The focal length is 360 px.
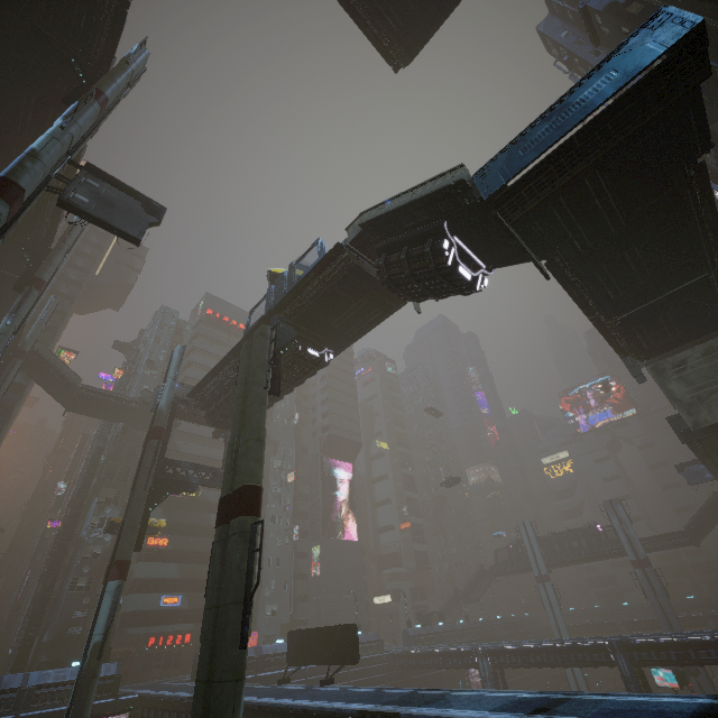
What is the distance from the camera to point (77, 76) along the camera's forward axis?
18.9 meters

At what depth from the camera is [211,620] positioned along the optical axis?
1152 centimetres

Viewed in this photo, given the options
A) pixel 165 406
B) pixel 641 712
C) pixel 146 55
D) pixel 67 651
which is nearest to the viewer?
pixel 641 712

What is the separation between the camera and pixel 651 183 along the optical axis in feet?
41.1

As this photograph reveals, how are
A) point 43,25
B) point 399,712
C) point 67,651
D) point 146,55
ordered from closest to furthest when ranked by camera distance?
1. point 399,712
2. point 43,25
3. point 146,55
4. point 67,651

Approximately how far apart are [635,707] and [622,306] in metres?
15.4

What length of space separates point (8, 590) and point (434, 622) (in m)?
74.8

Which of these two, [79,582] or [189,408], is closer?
[189,408]

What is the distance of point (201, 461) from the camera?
5125 centimetres

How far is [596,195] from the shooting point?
1272 cm

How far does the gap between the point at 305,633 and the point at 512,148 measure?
3152 centimetres

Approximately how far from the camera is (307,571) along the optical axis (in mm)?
58750

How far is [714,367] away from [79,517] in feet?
196

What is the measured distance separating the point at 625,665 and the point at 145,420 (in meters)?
55.5

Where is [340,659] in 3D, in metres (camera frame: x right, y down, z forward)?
(-1.19, 19.23, 23.00)

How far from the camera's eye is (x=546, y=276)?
1506cm

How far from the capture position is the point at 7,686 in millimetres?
24844

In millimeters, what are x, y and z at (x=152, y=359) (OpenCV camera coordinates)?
(-31585, 86, 54781)

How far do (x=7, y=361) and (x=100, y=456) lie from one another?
1541 cm

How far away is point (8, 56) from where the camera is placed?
1966 cm

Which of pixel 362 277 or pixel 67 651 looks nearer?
pixel 362 277

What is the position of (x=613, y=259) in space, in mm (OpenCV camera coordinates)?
(10722, -4189, 15148)
